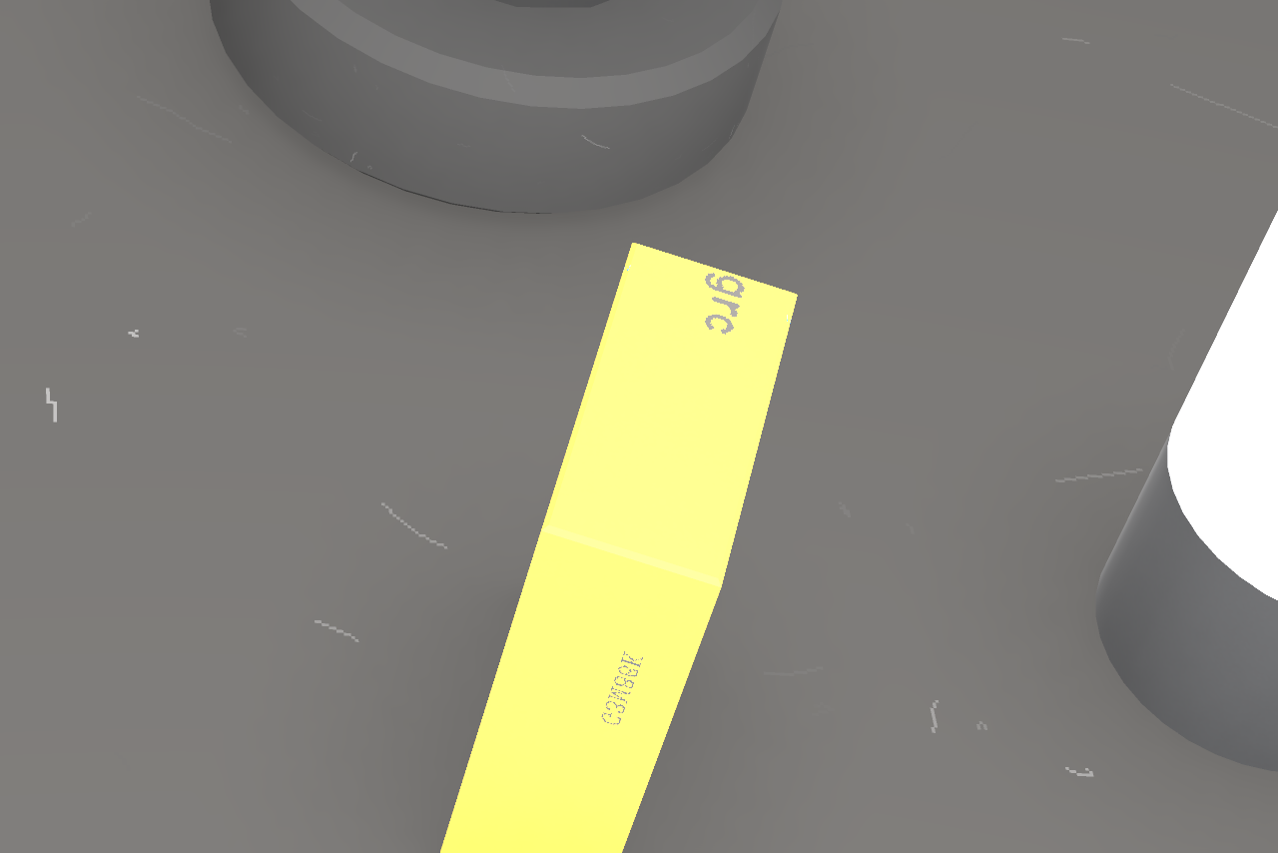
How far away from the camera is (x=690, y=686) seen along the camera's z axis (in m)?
0.613

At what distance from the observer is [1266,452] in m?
0.589

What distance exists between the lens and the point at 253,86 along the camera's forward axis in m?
0.685

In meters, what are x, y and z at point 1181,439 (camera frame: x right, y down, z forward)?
(0.093, 0.002, 0.614)

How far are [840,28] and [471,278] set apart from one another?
119mm

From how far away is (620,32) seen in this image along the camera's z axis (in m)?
0.673

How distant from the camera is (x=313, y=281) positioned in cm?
66.0

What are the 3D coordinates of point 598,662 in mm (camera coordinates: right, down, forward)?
(-6, 35, 532)

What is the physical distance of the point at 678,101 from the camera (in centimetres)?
67.3

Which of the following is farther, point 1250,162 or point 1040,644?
point 1250,162

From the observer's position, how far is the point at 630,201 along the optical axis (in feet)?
2.258

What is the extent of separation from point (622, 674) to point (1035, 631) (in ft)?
0.428

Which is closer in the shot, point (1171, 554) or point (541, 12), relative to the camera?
point (1171, 554)

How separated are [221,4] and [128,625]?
0.149 meters

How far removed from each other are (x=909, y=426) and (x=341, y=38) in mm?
127

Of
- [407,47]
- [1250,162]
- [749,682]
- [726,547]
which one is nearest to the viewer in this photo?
[726,547]

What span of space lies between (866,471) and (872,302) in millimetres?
46

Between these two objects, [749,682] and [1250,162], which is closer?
[749,682]

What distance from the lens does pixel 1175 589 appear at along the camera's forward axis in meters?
0.618

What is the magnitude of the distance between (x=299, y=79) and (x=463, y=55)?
0.035 metres

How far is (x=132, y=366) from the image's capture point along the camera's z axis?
2.083 ft

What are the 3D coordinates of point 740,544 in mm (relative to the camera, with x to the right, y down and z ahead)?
(18, 21, 639)

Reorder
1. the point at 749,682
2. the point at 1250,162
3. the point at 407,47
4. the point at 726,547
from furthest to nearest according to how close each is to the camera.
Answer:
the point at 1250,162
the point at 407,47
the point at 749,682
the point at 726,547
